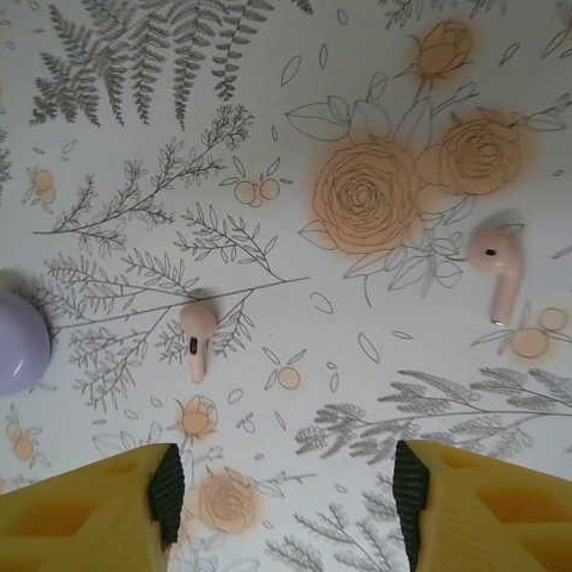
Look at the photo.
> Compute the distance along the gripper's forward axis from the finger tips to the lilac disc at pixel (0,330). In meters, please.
approx. 0.114 meters
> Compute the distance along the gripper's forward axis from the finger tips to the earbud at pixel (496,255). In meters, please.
approx. 0.072 meters
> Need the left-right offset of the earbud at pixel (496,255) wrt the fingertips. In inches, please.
right 2.7 inches
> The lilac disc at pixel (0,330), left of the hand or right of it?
left
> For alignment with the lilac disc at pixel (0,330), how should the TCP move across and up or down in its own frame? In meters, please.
left 0.130 meters / down 0.036 meters
